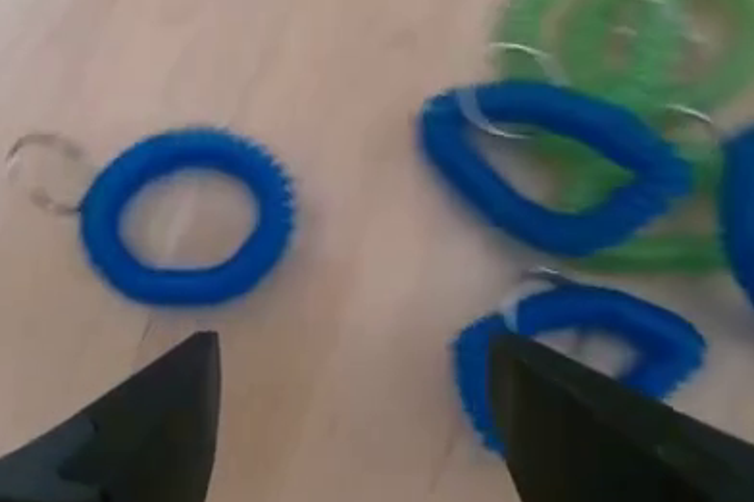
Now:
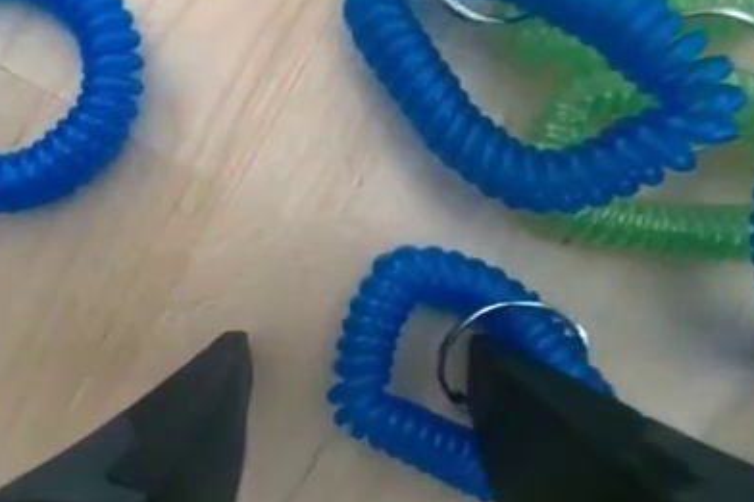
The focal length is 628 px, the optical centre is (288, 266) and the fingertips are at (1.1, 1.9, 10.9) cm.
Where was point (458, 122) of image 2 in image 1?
[509, 204]
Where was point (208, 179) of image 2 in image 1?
[344, 266]
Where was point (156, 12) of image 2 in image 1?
[297, 159]
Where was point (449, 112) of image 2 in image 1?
[501, 198]
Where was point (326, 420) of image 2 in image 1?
[453, 418]
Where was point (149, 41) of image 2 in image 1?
[295, 180]
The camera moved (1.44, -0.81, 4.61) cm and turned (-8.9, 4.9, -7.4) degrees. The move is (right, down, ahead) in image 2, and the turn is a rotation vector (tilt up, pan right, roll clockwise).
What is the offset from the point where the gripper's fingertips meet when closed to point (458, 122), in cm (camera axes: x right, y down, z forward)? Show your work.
In image 1: (509, 204)
Lens distortion: small, but the shift is too small to rely on once the turn is undone
Estimated depth ≈ 9.1 cm
Right of the camera = (x - centre x) × depth / focal length = (458 - 288) × 9.1 / 628 = 2.5 cm
Down from the camera = (y - centre y) × depth / focal length = (122 - 266) × 9.1 / 628 = -2.1 cm
Offset = (right, down, depth) - fingertips = (2.5, -2.1, 9.1) - (1.1, 1.9, 10.9) = (1.4, -4.0, -1.8) cm
Between the fingers? no
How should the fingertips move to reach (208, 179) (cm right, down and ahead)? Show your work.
In image 1: (344, 266)
Lens distortion: small
Without the rotation = (344, 266) rotated by (8.9, -4.9, 7.4) degrees = (296, 172)
Parallax in x = 296 - 208 = 88 px
Pixels from centre = 296 - 288 = 8 px
Depth = (focal length × move right - pixels from centre × move ahead) / parallax = (628 × 1.44 - 8 × 4.61) / 88 = (904.32 - 36.88) / 88 = 867.44 / 88 = 9.9 cm
Right of the camera = (x - centre x) × depth / focal length = (208 - 288) × 9.9 / 628 = -1.3 cm
Down from the camera = (y - centre y) × depth / focal length = (179 - 266) × 9.9 / 628 = -1.4 cm
Offset = (right, down, depth) - fingertips = (-1.3, -1.4, 9.9) - (1.1, 1.9, 10.9) = (-2.4, -3.3, -1.0) cm
Between the fingers? no
